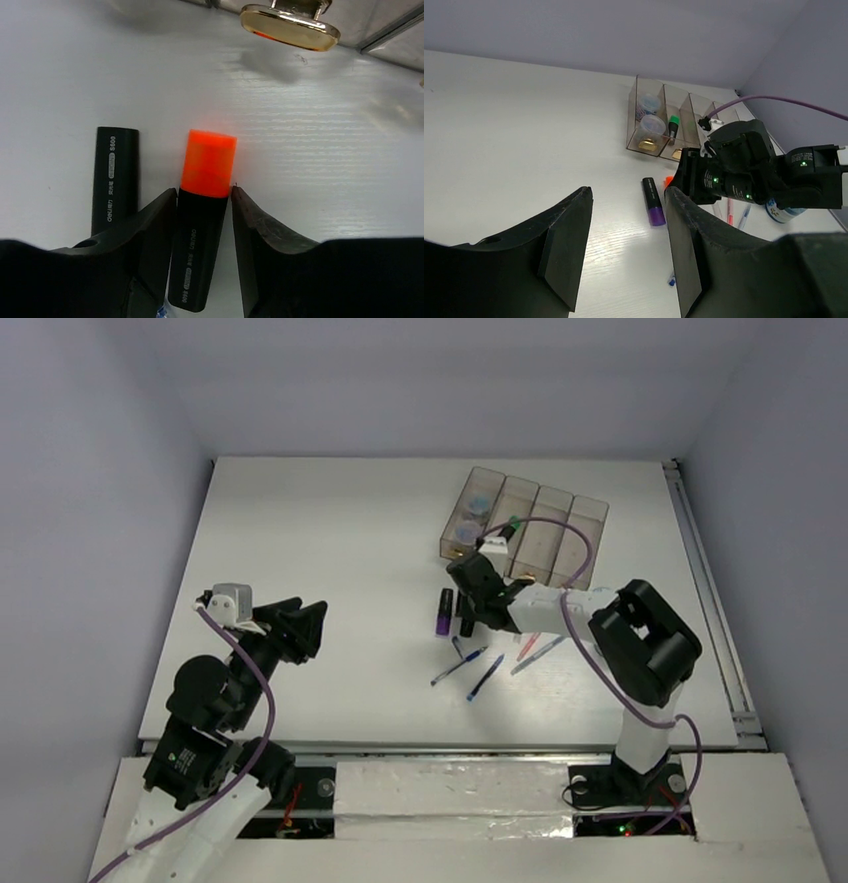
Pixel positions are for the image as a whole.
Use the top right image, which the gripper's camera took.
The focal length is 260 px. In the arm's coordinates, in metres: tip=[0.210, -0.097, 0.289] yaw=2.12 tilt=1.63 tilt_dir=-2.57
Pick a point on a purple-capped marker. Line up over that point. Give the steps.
Purple-capped marker: at (654, 202)
Where the gripper would land: (563, 307)
Gap right in the image ≈ 0.134 m
Gap up in the image ≈ 0.188 m
Image right, in the arm's axes = (cos(yaw), sin(yaw)) = (cos(2.12), sin(2.12)) = (-0.522, 0.853)
Image up, in the arm's axes = (-sin(yaw), cos(yaw)) = (-0.853, -0.522)
Move = gap right × image right + gap up × image up = 0.134 × (-0.522, 0.853) + 0.188 × (-0.853, -0.522) = (-0.230, 0.016) m
Goal = tip + move = (0.210, -0.097) + (-0.230, 0.016) = (-0.020, -0.081) m
Length of the move = √((-0.230)² + 0.016²) = 0.231 m
Lined up before the move (within 0.02 m)? 0.231 ≥ 0.02, so no
